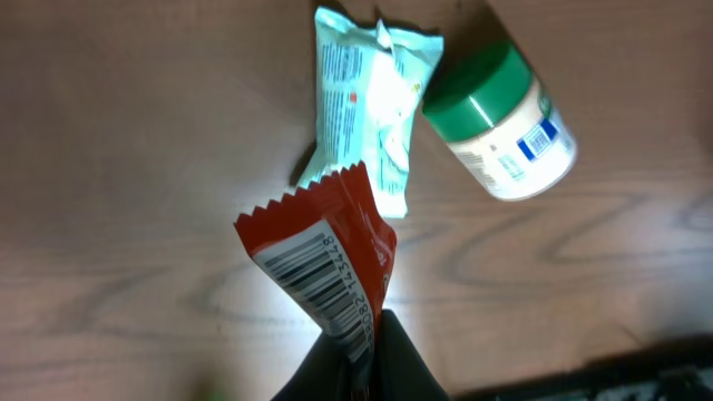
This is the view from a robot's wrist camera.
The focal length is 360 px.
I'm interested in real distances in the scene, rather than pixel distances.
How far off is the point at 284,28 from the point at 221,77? 5.1 cm
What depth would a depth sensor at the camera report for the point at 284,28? 22.7 cm
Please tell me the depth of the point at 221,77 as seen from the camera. 23.1 cm
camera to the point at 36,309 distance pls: 26.6 cm
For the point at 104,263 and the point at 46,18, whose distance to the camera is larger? the point at 104,263
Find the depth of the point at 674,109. 29.6 cm
